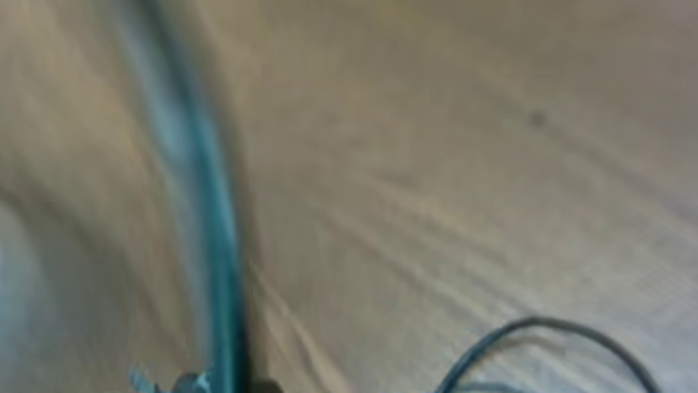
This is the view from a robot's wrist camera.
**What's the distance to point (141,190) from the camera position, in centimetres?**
It's about 51.4 centimetres away.

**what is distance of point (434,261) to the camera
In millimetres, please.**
About 417 millimetres from the camera.

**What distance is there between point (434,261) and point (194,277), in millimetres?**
Around 168 millimetres.

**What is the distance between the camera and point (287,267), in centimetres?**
I'd estimate 44.0 centimetres.

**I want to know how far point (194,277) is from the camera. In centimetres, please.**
Roughly 45.6 centimetres from the viewpoint.

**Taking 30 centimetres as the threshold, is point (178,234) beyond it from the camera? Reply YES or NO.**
YES.

